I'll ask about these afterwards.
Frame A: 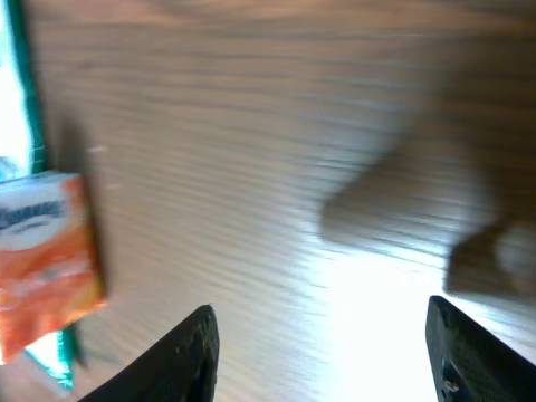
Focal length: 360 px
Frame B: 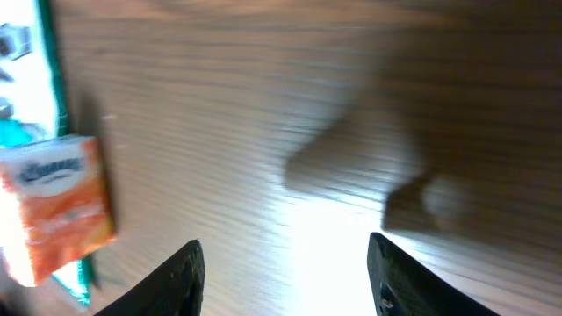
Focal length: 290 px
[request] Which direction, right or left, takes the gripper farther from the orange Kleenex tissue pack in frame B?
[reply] Right.
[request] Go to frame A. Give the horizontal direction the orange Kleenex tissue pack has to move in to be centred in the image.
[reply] Right.
